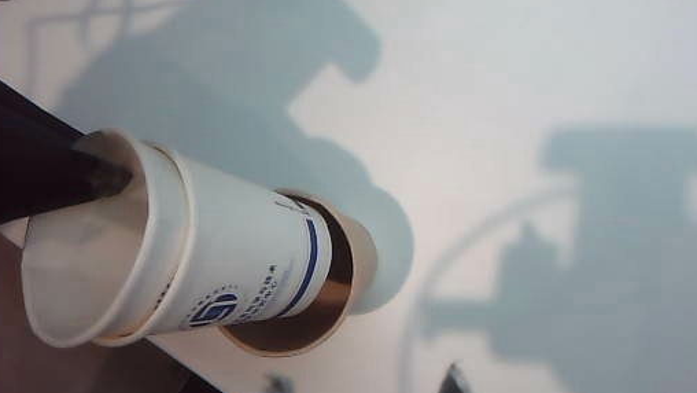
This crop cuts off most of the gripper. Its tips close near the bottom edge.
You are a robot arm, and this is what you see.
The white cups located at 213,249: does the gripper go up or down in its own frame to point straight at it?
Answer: down
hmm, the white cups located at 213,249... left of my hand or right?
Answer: left
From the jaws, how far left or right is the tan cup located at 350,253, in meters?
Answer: left by 0.031
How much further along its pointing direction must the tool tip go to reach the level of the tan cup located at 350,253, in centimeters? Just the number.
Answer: 15.8
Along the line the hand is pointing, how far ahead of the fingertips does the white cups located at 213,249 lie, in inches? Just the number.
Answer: 3.8
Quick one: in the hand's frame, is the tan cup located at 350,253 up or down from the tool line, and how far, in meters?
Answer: down by 0.118
